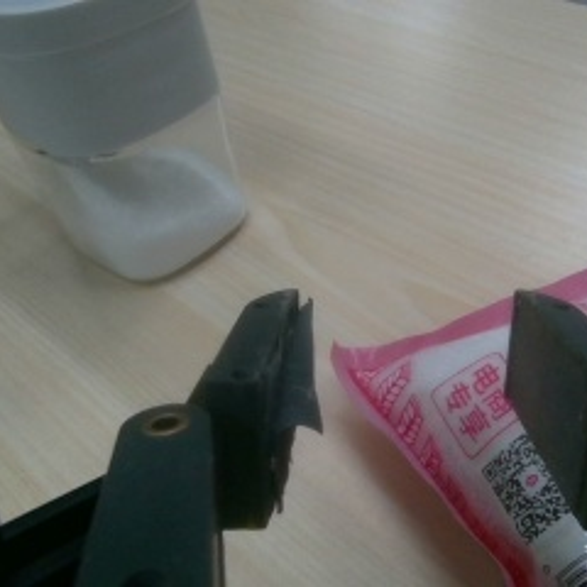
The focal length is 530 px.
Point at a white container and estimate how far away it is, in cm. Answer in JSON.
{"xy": [91, 67], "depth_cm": 16.3}
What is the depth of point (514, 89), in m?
0.341
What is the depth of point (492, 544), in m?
0.136
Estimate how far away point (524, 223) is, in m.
0.253
